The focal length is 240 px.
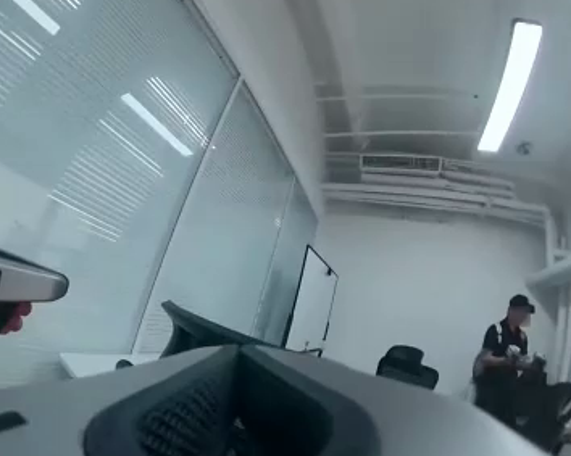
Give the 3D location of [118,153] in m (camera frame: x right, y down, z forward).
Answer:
(-0.594, -0.277, 0.732)

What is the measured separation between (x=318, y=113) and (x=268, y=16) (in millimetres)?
1391

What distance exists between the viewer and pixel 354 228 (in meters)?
3.43

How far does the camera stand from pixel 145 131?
32.73 inches

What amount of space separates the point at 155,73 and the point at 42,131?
0.54m

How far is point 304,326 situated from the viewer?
2.12m

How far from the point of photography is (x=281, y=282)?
92.31 inches

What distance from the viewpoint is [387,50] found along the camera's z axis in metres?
1.96

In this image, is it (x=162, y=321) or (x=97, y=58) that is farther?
(x=162, y=321)

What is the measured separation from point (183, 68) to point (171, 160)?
455 millimetres

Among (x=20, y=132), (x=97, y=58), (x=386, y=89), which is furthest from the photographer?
(x=386, y=89)

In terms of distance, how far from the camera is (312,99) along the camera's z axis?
8.643 feet

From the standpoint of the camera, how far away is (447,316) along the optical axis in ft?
8.61

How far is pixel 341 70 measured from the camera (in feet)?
7.51

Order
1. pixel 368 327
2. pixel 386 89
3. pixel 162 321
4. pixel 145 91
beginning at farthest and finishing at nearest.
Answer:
pixel 368 327 > pixel 386 89 > pixel 162 321 > pixel 145 91

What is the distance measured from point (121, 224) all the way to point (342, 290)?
2856mm

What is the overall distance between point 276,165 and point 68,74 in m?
1.59

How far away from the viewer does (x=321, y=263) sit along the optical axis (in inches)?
96.52

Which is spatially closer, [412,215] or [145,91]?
[145,91]

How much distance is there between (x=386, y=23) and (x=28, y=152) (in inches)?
101.48

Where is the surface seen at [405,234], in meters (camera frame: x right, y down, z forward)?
(1.588, 0.082, 3.167)

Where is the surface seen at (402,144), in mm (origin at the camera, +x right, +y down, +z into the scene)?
(1499, -1043, 2962)

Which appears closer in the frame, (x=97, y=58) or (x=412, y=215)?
(x=97, y=58)
